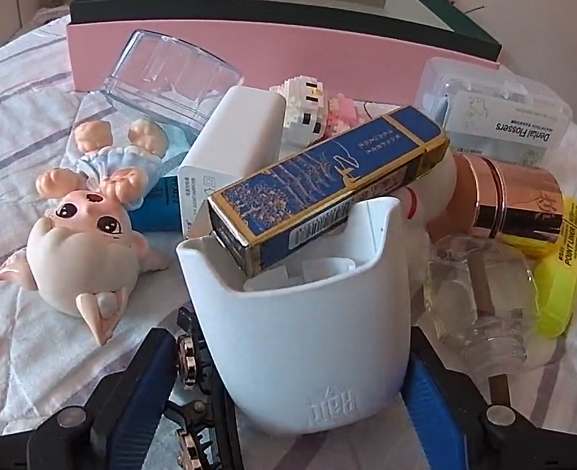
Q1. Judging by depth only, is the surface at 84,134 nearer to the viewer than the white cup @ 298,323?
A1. Nope

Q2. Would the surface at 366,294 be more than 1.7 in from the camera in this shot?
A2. Yep

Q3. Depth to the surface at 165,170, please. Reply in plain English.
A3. Relative to the camera, the surface at 165,170 sits at a depth of 0.144 m.

